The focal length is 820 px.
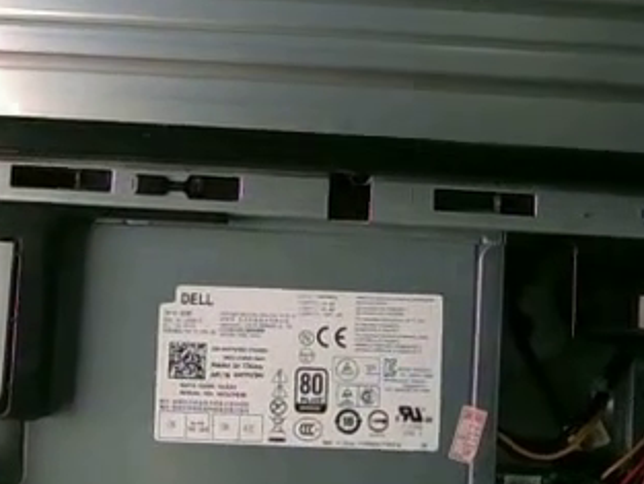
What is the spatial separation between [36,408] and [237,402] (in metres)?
0.053

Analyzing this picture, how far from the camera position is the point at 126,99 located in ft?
1.268

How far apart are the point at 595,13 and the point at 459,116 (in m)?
0.084

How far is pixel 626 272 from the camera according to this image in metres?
0.234

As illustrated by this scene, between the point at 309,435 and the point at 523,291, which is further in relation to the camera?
the point at 523,291

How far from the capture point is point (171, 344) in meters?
0.219

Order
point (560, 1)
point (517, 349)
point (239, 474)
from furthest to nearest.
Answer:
1. point (560, 1)
2. point (517, 349)
3. point (239, 474)

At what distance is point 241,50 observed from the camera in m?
0.392

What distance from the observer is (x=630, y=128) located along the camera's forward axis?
0.400 meters

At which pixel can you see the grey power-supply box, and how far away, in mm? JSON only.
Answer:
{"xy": [282, 371], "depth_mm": 221}

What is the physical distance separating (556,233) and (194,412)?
4.26 inches

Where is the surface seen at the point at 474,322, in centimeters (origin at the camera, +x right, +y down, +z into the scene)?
(4.2, 2.2, 22.5)

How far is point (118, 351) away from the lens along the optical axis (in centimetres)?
21.8

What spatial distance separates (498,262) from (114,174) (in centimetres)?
10.7

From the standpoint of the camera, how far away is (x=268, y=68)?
15.45 inches

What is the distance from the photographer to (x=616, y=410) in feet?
1.238

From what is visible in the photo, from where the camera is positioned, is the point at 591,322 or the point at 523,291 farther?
the point at 523,291

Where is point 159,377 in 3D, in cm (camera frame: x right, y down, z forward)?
(-4.4, 3.7, 21.8)
